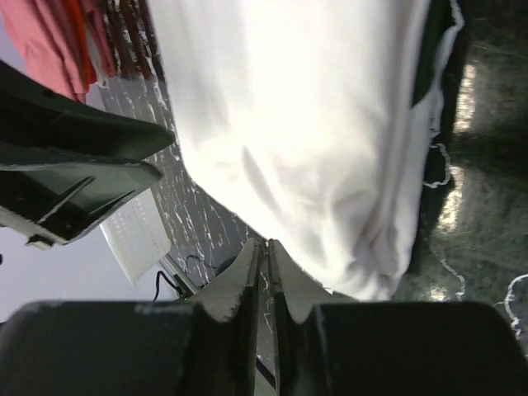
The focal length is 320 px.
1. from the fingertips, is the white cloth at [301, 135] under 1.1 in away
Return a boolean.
False
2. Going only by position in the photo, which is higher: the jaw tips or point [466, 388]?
The jaw tips
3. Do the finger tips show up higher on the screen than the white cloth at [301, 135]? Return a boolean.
False
